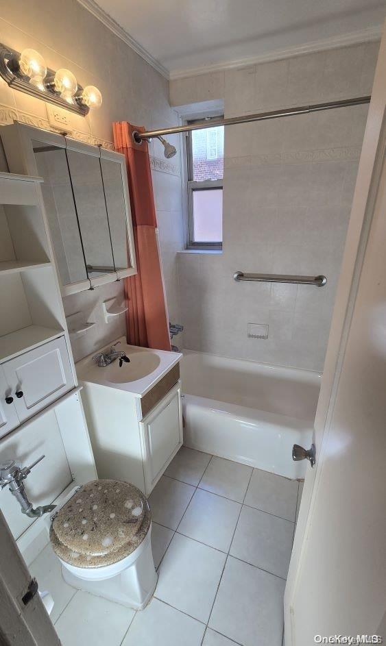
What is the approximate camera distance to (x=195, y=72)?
6.36ft

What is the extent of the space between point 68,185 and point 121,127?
51 cm

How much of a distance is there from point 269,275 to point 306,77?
49.0 inches

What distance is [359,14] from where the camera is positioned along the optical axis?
4.79 ft

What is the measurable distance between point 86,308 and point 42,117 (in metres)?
0.88

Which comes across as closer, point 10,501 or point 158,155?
point 10,501

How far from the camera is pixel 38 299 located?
1.15m

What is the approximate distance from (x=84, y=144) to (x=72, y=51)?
0.44 metres

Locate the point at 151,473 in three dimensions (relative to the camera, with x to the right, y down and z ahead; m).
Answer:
(-0.23, 0.83, 1.55)

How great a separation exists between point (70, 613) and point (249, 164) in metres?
2.66

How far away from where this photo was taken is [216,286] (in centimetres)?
240

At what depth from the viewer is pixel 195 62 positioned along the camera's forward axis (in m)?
1.87

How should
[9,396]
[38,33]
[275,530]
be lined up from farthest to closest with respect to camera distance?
[275,530], [38,33], [9,396]

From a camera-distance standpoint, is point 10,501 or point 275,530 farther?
point 275,530

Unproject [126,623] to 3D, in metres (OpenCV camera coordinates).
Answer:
(-0.27, 1.23, 1.15)

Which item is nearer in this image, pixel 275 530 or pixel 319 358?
pixel 275 530

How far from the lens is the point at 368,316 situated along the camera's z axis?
0.48 meters

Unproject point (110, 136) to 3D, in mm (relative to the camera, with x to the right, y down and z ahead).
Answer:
(-464, -1043, 1569)

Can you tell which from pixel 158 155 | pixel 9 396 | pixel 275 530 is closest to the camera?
pixel 9 396

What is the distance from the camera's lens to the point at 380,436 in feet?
1.33

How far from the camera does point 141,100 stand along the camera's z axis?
1.77 metres

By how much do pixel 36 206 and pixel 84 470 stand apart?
4.10ft

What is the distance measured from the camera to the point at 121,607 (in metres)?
1.20
